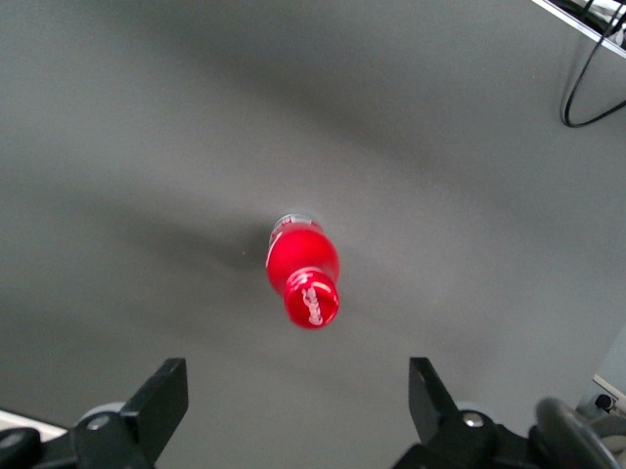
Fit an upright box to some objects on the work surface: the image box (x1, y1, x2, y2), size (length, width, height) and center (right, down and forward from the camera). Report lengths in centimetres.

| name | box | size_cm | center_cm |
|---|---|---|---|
| red plastic bottle | [266, 214, 340, 328] | [4.5, 3.7, 18.2] | [-1.1, 1.3, 27.6] |

